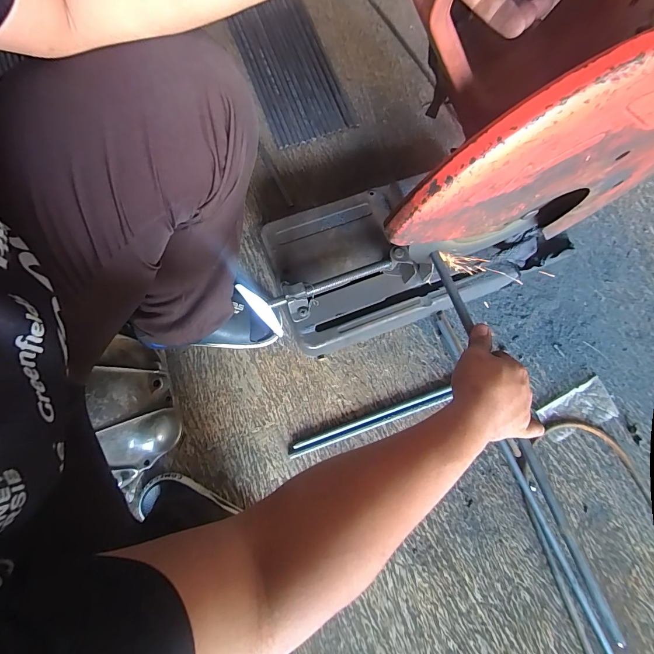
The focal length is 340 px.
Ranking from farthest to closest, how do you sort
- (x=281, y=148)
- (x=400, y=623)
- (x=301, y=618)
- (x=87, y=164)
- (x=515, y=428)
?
(x=281, y=148) > (x=400, y=623) > (x=515, y=428) > (x=87, y=164) > (x=301, y=618)

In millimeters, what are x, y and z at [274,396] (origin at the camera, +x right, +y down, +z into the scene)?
(-98, 129, 635)

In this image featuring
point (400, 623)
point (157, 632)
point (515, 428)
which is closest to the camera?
point (157, 632)

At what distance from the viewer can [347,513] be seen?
24.8 cm

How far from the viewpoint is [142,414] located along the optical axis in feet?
1.811

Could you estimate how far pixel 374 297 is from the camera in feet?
2.015

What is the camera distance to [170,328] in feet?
1.717

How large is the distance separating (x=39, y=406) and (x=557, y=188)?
16.57 inches

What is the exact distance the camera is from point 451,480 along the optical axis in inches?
11.54

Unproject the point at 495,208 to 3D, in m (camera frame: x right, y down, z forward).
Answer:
(0.146, -0.103, 0.298)

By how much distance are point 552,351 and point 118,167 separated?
74.4 centimetres

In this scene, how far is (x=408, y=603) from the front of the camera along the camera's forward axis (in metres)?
0.572

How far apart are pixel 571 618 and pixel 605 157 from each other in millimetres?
701

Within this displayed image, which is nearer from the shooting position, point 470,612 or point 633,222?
point 470,612

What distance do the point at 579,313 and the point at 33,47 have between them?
2.809 feet

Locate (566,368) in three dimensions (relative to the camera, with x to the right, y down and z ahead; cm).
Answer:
(46.1, 8.0, 66.1)

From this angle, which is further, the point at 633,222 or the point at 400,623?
the point at 633,222

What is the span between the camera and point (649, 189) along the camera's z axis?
29.45 inches

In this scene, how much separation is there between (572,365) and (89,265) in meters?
0.784

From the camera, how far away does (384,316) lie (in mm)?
606

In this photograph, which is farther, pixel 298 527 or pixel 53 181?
pixel 53 181

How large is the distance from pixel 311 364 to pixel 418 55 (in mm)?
760

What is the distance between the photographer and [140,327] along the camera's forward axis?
1.708 feet
